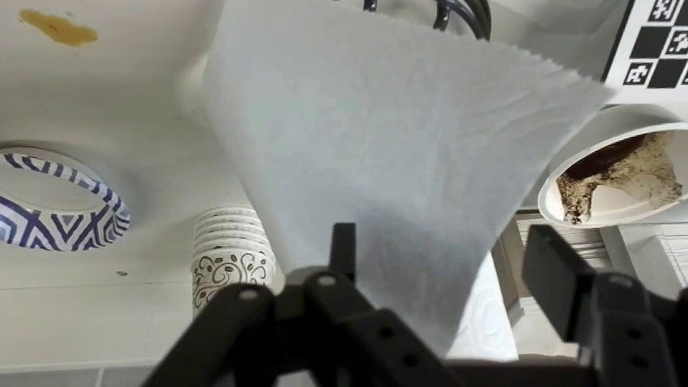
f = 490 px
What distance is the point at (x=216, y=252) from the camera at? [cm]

49.0 centimetres

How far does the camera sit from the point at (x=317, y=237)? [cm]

19.5 centimetres

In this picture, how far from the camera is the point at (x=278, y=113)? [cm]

22.0 centimetres

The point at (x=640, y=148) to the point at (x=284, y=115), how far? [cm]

40.4 centimetres

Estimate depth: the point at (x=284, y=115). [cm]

21.7 centimetres

